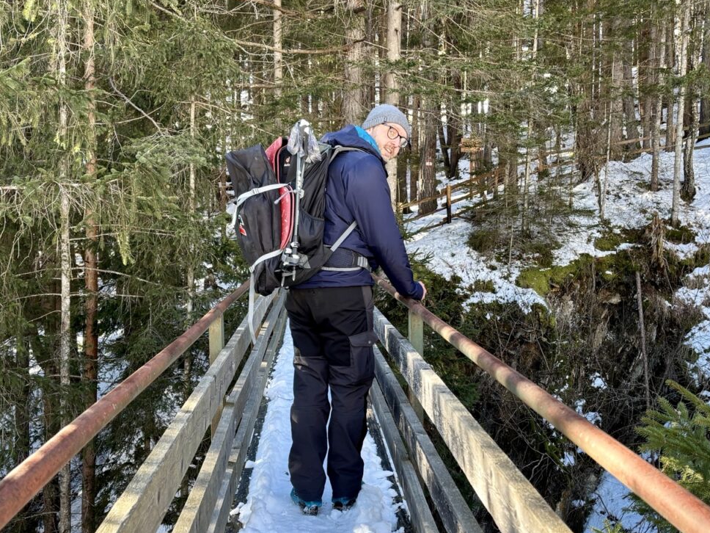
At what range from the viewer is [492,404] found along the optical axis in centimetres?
1341

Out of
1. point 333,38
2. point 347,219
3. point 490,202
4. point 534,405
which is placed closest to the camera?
point 534,405

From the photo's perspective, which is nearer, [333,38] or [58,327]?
[58,327]

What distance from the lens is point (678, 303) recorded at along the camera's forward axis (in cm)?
1708

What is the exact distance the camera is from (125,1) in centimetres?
852

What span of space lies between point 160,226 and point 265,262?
21.7 feet

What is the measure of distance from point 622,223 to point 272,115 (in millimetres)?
11786

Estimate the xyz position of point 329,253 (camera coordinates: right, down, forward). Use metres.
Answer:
(-0.14, -0.07, 3.98)

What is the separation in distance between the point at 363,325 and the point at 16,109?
17.9 feet

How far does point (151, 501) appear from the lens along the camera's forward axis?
2.34 m

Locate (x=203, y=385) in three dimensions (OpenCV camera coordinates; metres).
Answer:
(-0.78, 0.62, 3.63)

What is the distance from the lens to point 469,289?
1713cm

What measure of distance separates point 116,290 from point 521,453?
7.83m

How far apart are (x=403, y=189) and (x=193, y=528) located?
89.6ft

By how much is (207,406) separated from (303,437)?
35.9 inches

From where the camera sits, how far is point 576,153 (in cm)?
2149

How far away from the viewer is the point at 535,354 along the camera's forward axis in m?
15.2

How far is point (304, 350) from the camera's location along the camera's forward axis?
437 centimetres

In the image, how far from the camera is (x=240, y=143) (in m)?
11.9

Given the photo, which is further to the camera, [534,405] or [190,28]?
[190,28]

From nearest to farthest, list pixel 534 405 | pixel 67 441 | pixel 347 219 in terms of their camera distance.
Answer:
pixel 67 441, pixel 534 405, pixel 347 219

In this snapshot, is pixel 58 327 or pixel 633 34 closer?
pixel 58 327

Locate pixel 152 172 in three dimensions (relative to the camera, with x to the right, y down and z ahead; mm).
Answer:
(-2540, -1171, 9065)
